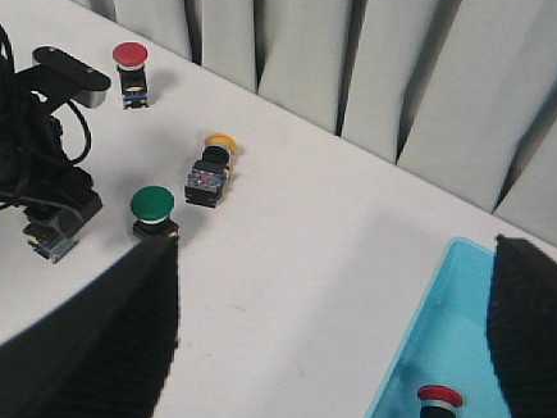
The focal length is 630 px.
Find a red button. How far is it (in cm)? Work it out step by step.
Position in the image: (129, 58)
Edge pixels: (113, 55), (147, 55)
Span in the image = 147 - 113 = 34 px
True span ≈ 3.8 cm
Depth = focal length · true span / span in the image = 630 · 3.8 / 34 = 70.4 cm
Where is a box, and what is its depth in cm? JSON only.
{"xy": [466, 330], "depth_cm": 61.3}
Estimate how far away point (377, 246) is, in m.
0.68
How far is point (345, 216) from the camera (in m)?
0.70
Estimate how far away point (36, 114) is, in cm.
45.8
